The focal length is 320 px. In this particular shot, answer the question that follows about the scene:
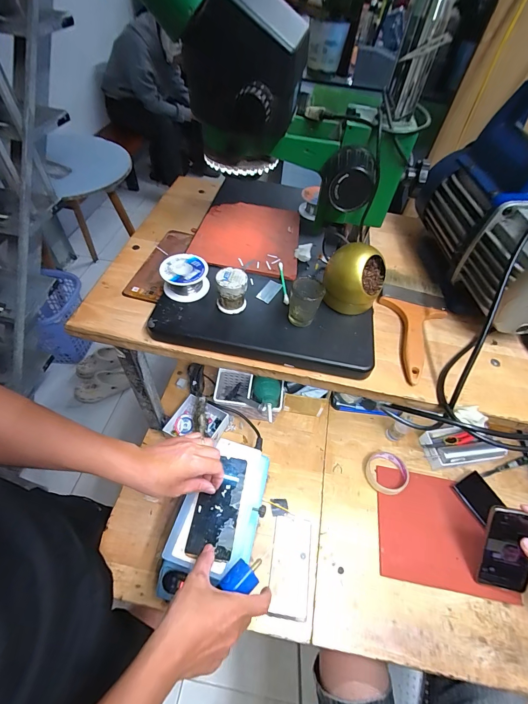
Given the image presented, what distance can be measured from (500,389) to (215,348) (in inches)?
12.99

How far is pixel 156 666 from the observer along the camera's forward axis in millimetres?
318

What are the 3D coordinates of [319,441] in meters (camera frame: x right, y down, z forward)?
(0.128, 0.206, 0.734)

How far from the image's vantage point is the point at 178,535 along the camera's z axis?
0.48 m

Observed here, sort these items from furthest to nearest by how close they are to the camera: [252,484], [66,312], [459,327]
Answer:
[66,312]
[252,484]
[459,327]

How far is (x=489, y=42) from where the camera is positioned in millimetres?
461

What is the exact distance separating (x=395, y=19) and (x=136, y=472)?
1322 mm

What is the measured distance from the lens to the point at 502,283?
0.33 meters

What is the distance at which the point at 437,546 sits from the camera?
60.9 centimetres

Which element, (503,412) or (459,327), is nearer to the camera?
(503,412)

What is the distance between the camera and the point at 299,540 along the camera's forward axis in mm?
611

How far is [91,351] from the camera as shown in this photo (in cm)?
155.4

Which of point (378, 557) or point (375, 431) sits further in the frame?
point (375, 431)

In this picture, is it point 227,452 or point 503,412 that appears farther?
point 227,452

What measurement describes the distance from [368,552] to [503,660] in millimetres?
239

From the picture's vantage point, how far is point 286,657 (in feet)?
3.44

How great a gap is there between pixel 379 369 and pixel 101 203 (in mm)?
2222

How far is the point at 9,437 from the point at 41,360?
0.89 m

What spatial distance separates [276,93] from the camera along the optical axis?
0.28m

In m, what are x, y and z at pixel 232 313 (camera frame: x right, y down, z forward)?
(-0.037, -0.046, 0.380)

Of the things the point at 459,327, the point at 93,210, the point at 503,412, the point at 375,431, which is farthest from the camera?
the point at 93,210

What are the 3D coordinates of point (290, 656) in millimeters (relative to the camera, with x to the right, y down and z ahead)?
(88, 994, 1044)

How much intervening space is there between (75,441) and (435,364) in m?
0.46
